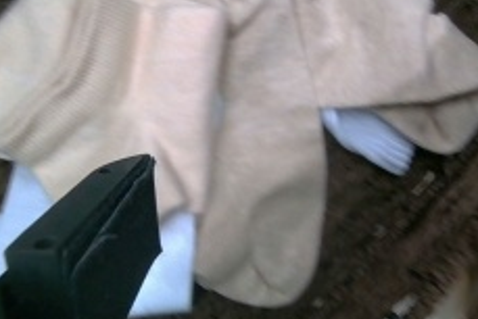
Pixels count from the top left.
The white sock at (357, 128) — depth?
A. 41 cm B. 80 cm C. 21 cm
C
Can you tell whether the white sock at (357, 128) is broader than 4 cm?
A. Yes B. No
B
how long is the thing, the white sock at (357, 128)
A. 5 cm B. 10 cm
A
